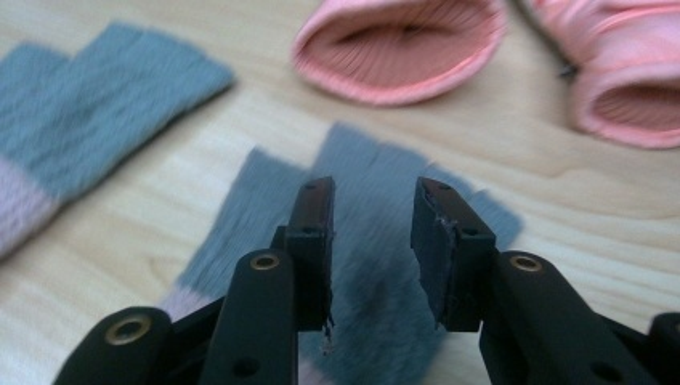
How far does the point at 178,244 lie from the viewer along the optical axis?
0.145 meters

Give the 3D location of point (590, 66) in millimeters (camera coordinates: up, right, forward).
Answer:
(59, 117, 161)

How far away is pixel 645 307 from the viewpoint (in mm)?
138

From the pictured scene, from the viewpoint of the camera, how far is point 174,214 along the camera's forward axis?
152 mm

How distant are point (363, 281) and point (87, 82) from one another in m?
0.172

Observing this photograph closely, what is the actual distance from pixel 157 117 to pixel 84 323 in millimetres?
92

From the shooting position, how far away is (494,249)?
7.0 centimetres

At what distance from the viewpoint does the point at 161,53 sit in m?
0.191

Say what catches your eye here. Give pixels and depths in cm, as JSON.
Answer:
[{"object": "pink gloves", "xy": [401, 48], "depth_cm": 17.5}]

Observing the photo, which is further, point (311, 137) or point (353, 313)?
point (311, 137)

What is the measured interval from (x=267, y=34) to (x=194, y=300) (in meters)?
0.166

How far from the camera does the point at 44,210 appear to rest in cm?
14.3

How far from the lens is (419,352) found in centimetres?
10.5

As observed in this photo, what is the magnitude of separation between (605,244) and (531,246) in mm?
34

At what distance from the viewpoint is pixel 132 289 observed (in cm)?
13.5

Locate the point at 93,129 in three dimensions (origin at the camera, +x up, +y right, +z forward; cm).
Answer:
(2.9, -11.4, 16.0)

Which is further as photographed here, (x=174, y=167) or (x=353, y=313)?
(x=174, y=167)

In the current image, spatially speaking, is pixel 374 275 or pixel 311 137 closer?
pixel 374 275
